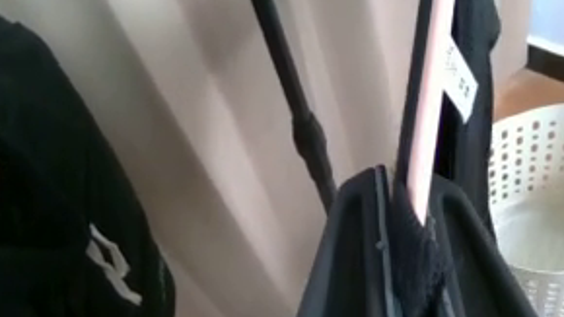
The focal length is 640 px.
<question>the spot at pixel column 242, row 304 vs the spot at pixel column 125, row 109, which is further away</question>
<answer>The spot at pixel column 242, row 304</answer>
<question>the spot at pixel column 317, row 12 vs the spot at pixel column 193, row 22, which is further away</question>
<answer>The spot at pixel column 317, row 12</answer>
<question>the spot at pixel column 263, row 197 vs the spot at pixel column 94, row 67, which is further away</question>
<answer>The spot at pixel column 263, row 197</answer>
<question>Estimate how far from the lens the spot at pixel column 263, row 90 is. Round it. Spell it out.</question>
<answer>Ninety-six centimetres</answer>
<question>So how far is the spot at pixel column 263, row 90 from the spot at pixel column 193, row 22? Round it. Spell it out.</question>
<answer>Eighteen centimetres</answer>
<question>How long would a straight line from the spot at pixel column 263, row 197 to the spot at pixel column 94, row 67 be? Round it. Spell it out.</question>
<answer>Forty-three centimetres</answer>
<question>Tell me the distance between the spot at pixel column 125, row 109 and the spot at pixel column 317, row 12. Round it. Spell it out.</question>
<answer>Thirty-three centimetres</answer>
